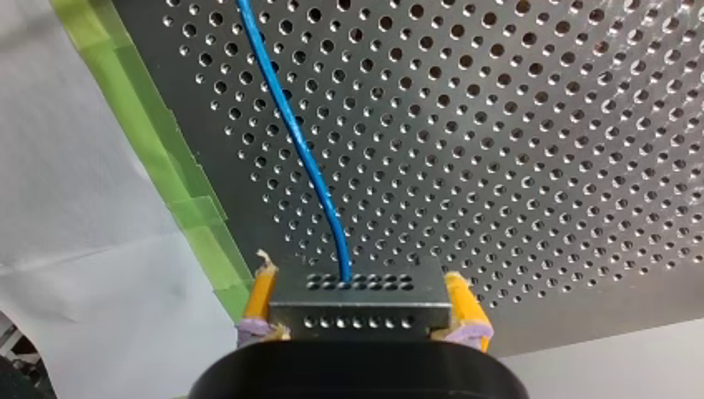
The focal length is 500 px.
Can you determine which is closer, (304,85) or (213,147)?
(304,85)

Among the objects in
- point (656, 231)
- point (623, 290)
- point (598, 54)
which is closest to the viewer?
point (598, 54)

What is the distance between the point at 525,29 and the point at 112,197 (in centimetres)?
33.3

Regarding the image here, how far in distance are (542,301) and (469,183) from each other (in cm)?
13.5

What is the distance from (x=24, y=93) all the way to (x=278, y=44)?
19.6 centimetres

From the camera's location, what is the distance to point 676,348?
44.6cm

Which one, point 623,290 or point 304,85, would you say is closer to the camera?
point 304,85

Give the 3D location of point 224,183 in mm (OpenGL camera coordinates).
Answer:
(-100, 23, -386)

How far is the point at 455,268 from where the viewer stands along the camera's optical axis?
415mm

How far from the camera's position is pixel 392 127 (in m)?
0.350

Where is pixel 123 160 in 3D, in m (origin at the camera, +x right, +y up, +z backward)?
(-0.177, 0.041, -0.385)

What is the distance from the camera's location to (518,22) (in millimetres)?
307

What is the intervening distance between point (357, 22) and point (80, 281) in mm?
352

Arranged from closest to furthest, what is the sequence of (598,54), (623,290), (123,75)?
(598,54) < (123,75) < (623,290)

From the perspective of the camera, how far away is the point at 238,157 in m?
0.373

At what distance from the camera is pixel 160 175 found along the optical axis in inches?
15.22

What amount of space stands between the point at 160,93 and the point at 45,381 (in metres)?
0.412

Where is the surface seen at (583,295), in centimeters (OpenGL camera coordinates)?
(19.2, -6.8, -42.0)

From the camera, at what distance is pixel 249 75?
1.123ft

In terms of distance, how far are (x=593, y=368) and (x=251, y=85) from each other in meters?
0.394

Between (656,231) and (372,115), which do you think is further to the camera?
(656,231)

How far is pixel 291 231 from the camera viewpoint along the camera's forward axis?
40.6cm

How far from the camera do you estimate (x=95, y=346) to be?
0.518 metres
